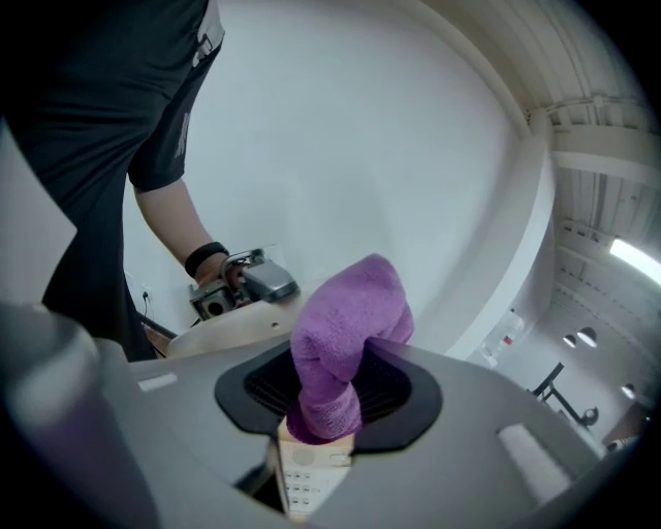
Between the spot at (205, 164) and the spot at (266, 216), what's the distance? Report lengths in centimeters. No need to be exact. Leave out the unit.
37

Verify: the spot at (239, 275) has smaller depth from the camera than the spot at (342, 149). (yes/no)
Yes.

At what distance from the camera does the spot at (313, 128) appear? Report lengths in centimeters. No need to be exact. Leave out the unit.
52

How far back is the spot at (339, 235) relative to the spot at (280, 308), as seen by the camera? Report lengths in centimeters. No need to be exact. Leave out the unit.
56

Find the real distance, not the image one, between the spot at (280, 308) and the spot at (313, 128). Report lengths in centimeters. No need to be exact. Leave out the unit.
69

